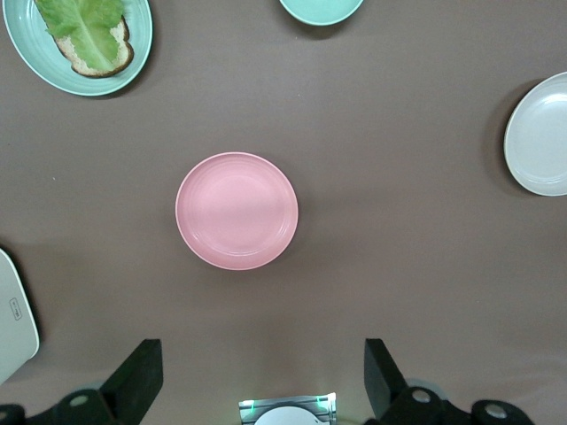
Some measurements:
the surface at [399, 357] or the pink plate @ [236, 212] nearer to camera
That would be the pink plate @ [236, 212].

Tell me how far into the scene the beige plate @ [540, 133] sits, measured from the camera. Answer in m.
0.562 meters, roughly.

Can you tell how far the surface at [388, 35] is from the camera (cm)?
Looks like 52.1 centimeters.

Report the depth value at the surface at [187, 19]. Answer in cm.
50.4 centimeters.

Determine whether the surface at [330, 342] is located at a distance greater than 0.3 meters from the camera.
yes

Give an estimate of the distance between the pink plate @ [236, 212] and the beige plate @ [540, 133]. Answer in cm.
Approximately 52.1 centimeters.

